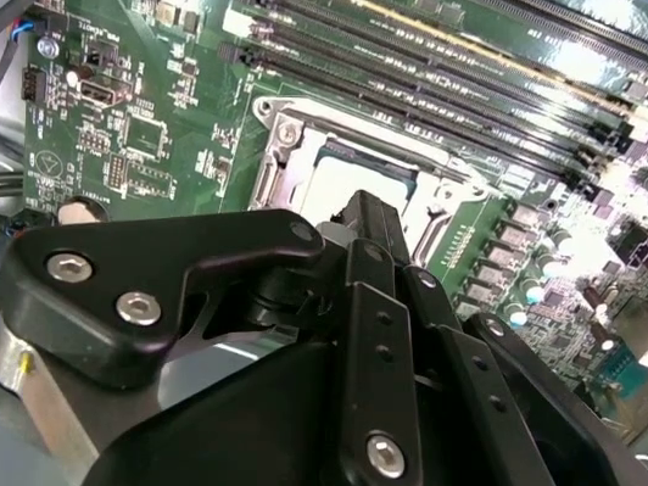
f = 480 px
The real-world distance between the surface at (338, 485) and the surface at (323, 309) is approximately 53 mm.
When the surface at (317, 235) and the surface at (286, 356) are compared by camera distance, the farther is the surface at (317, 235).
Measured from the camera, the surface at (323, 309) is 111 mm away.
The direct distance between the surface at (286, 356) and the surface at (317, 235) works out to 40 mm.
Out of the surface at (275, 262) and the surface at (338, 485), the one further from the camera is the surface at (275, 262).
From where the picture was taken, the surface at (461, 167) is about 200 mm away.
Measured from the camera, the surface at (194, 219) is 100 mm away.
